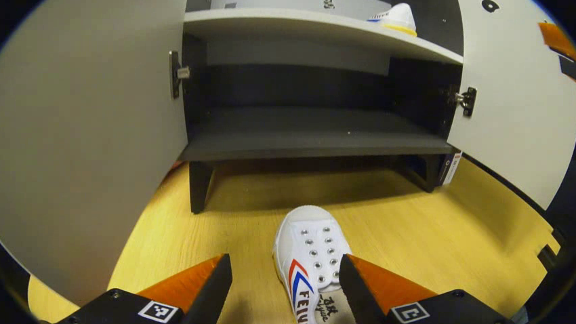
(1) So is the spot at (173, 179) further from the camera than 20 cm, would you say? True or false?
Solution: true
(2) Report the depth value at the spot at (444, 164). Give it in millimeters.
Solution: About 356 mm.
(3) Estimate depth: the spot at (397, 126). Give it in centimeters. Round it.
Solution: Depth: 39 cm.
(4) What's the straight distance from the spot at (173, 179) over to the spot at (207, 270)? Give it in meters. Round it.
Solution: About 0.34 m.
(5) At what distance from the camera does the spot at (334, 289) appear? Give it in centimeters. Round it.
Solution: Somewhere near 17 cm.
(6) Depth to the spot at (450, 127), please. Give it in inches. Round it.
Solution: The depth is 12 in.
